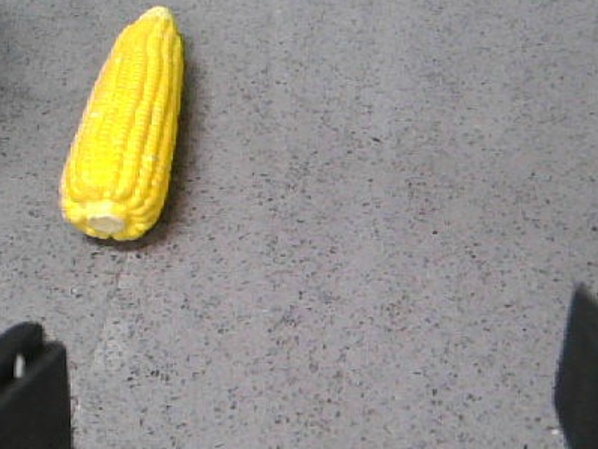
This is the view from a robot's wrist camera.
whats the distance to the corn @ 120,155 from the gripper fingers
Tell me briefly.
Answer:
25.8 centimetres from the fingertips.
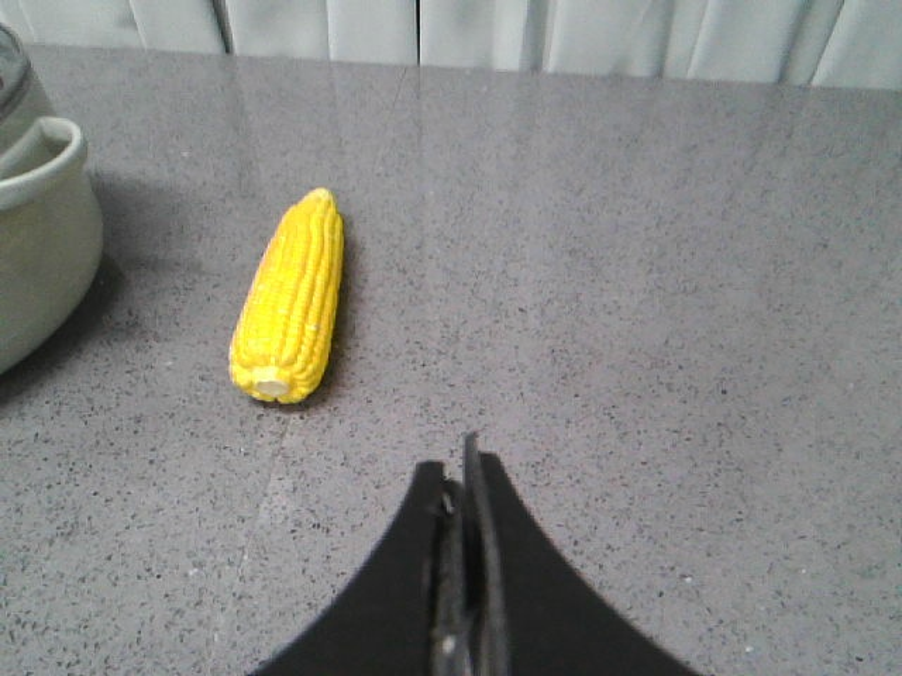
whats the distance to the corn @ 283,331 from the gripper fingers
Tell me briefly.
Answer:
25.9 centimetres from the fingertips.
